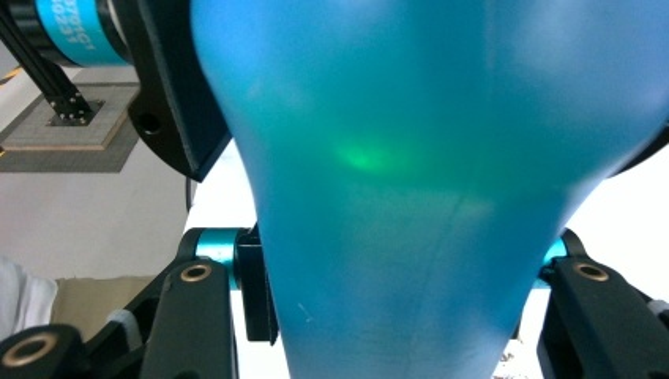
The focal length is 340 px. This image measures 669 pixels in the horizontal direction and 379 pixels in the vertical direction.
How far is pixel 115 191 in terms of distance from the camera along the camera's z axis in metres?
1.298

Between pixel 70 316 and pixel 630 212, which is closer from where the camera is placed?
pixel 630 212

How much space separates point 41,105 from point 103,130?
422 millimetres

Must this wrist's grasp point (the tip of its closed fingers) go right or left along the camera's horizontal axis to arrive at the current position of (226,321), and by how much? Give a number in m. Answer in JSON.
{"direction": "left", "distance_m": 0.027}

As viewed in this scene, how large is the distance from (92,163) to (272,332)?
5.387 feet

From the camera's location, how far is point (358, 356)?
0.072 meters

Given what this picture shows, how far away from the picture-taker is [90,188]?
1309 mm

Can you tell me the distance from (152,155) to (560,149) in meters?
1.608

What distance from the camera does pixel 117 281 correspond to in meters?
0.418

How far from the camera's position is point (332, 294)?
63 mm

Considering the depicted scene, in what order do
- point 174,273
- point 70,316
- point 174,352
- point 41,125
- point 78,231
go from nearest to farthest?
point 174,352 → point 174,273 → point 70,316 → point 78,231 → point 41,125

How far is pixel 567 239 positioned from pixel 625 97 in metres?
0.056

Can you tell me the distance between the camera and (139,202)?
1.263m

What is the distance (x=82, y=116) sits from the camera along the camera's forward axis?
1554mm

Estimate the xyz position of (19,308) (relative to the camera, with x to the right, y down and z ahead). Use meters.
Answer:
(-0.318, 0.121, 0.345)

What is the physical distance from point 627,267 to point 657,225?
0.221ft

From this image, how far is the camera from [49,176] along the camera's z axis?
1346 millimetres

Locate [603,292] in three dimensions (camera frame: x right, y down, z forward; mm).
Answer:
(51, 20, 64)

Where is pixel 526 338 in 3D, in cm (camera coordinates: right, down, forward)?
(13.7, 10.7, 24.3)

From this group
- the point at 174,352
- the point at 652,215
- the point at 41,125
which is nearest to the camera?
the point at 174,352

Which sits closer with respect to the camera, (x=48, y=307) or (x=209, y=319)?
(x=209, y=319)

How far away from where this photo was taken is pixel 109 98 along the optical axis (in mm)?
1690

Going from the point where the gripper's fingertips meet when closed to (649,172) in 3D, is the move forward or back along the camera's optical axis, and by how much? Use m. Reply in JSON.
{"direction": "forward", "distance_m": 0.242}

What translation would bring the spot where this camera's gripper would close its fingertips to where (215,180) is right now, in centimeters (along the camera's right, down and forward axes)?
(-12.9, -1.5, 23.6)

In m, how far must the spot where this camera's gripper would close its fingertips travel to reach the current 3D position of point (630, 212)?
0.340

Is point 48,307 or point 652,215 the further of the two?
point 48,307

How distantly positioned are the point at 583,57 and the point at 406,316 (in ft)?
0.158
